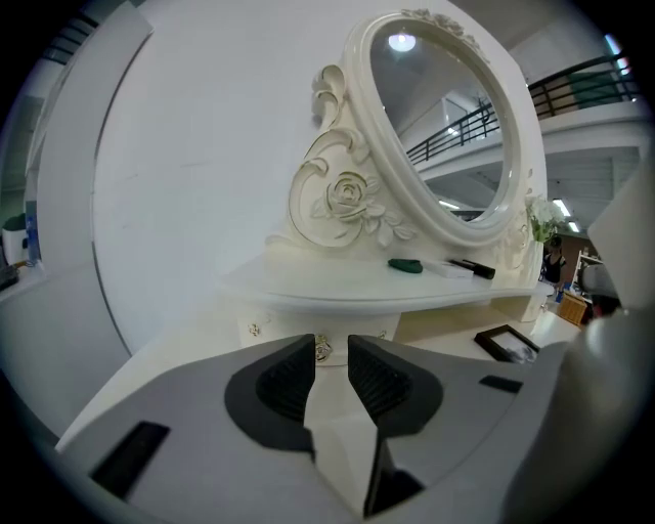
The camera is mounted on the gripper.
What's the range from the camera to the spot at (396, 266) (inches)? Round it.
Approximately 9 inches.
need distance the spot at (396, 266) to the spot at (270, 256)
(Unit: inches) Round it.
8 inches
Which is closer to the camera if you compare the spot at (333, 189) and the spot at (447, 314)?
The nearer one is the spot at (333, 189).
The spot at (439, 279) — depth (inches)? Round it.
The spot at (439, 279) sits about 7 inches away.
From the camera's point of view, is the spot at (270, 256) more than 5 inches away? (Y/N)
Y
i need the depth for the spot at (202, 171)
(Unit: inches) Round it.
That's 8 inches.
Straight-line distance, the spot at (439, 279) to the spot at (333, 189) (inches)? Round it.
They're about 8 inches apart.
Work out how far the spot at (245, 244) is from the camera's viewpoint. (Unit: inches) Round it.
Around 10 inches.
